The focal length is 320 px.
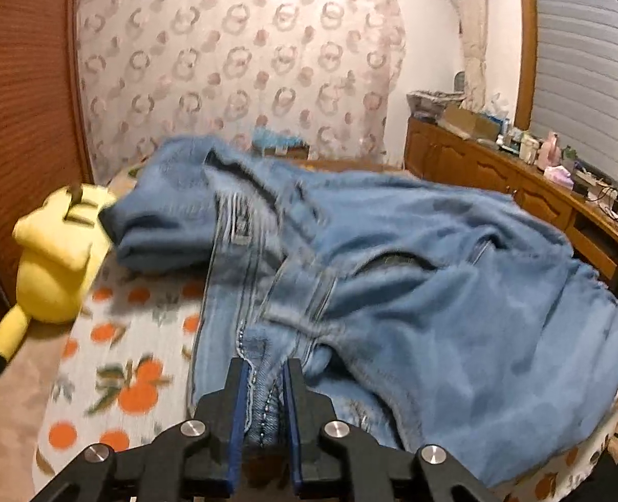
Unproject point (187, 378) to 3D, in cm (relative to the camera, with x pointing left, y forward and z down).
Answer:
(7.6, 17.6, 7.9)

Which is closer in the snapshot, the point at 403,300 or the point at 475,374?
the point at 475,374

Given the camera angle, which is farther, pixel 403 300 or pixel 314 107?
pixel 314 107

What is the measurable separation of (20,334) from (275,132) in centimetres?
192.2

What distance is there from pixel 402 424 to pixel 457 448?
0.037 metres

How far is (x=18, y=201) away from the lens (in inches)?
22.26

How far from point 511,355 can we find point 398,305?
99mm

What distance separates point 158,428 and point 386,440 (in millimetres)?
128

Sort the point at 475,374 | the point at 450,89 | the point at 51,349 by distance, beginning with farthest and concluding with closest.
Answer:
the point at 450,89, the point at 51,349, the point at 475,374

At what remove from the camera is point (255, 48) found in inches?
67.66

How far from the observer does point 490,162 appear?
148.6 centimetres

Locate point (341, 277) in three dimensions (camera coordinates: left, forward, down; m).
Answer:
(-0.025, 0.237, 0.019)

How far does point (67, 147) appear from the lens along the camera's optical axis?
0.848 m

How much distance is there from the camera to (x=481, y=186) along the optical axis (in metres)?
1.590

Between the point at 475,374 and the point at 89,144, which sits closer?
the point at 475,374

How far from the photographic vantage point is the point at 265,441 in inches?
4.06

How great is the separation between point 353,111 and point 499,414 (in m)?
2.222

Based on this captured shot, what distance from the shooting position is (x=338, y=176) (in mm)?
469

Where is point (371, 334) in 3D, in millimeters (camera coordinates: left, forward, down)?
(-41, 196, 53)

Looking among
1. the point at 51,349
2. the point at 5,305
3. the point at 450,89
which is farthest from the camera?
the point at 450,89

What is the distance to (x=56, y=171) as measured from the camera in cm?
77.6

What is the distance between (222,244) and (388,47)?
2.297 m

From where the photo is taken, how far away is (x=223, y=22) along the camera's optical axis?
1.570 m
